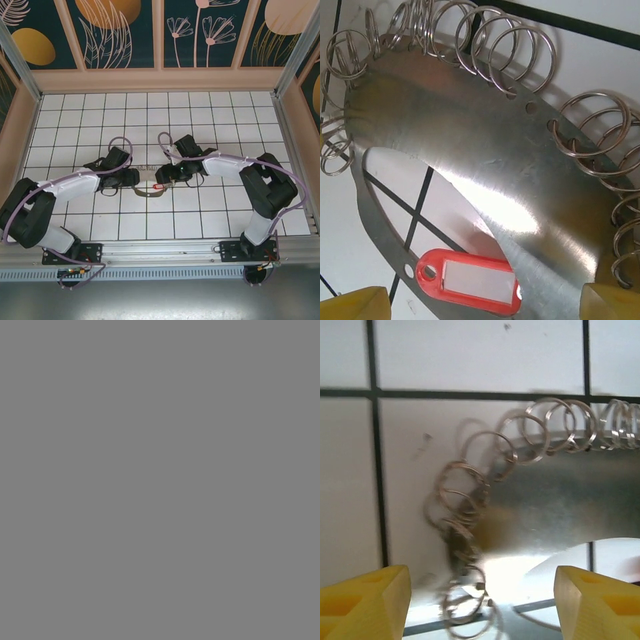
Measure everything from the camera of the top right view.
How much does the red tag seen at (466, 280) measure along its longest side?
0.047 meters or so.
What is the depth value of the red tag seen at (466, 280)?
That's 0.131 meters.
